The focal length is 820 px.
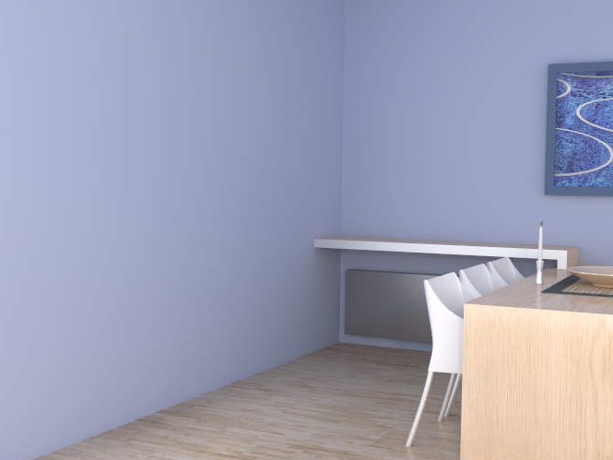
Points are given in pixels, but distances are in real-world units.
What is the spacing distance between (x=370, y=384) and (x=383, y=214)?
162 cm

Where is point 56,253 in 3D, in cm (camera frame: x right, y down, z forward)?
(-112, 10, 376)

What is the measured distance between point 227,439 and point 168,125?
5.49ft

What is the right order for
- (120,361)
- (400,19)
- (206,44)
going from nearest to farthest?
1. (120,361)
2. (206,44)
3. (400,19)

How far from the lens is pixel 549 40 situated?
5.61 m

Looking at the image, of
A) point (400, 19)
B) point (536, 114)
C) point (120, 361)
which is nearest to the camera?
point (120, 361)

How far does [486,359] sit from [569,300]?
52 cm

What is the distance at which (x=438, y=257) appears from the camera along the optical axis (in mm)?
6046

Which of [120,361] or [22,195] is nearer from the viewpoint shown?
[22,195]

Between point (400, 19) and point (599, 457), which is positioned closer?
point (599, 457)

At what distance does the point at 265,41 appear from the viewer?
17.3ft

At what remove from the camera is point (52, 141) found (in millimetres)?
3709

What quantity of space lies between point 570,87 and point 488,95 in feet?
1.96

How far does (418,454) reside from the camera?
374cm

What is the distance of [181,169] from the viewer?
455cm

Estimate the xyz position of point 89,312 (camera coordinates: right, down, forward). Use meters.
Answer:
(-1.03, 0.39, 3.96)

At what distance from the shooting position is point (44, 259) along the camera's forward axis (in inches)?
146

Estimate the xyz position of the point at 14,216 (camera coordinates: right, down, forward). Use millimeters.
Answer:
(-1230, -58, 3538)

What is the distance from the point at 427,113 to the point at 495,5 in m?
0.91

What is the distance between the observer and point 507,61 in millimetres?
5750

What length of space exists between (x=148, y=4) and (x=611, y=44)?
3.10 metres

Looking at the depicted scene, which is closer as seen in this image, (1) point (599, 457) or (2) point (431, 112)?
(1) point (599, 457)

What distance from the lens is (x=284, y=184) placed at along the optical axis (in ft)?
18.3
